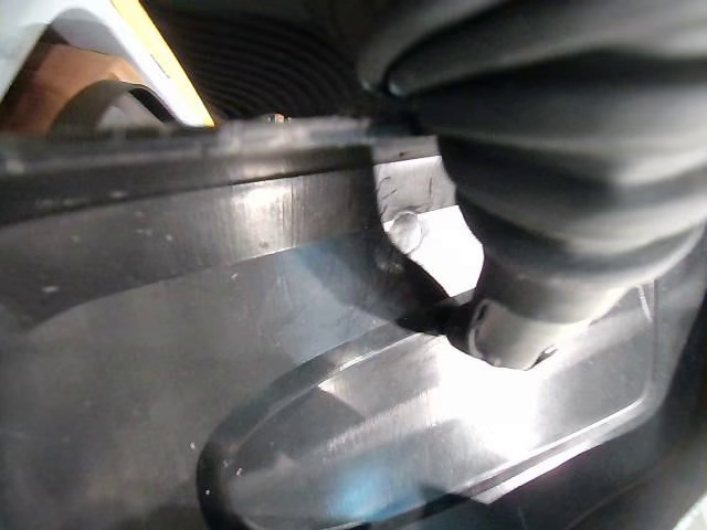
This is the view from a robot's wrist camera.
Camera-wise, the point at (546,207) or the point at (40,342), which is closer? point at (546,207)
Estimate the distance that separates the point at (235,504) and the point at (40,342). (in meters) 0.07
does the point at (235,504) sit further than 0.065 m away from the lens
(yes/no) yes
